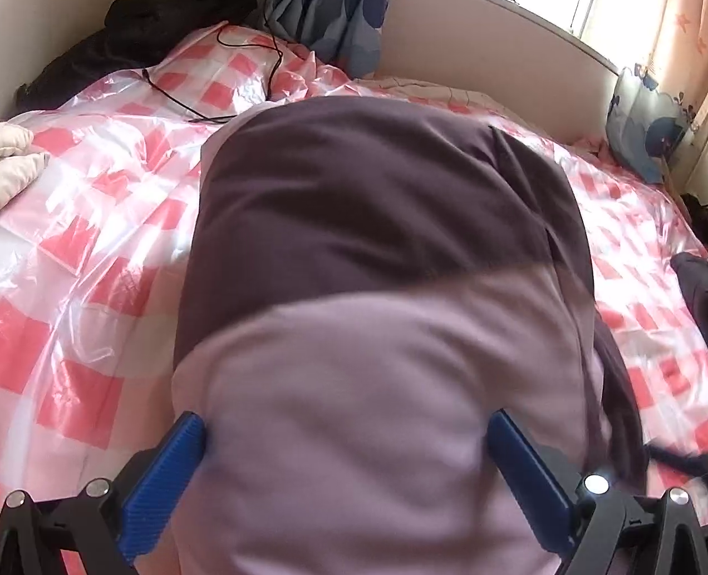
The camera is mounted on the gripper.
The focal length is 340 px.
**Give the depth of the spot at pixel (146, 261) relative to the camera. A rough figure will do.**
Around 29 centimeters

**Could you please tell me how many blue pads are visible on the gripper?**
There are two blue pads visible on the gripper.

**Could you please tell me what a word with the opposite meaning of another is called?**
An antonym

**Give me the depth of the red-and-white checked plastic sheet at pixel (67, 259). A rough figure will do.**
Around 22 centimeters

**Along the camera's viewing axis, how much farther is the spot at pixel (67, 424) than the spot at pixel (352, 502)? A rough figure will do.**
Around 7 centimeters

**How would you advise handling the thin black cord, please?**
Lift it gently, without tugging.

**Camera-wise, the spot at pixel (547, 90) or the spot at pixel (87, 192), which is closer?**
The spot at pixel (87, 192)

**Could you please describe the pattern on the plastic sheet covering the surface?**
The plastic sheet has a red-and-white checked pattern.

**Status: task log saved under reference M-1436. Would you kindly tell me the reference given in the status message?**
M-1436

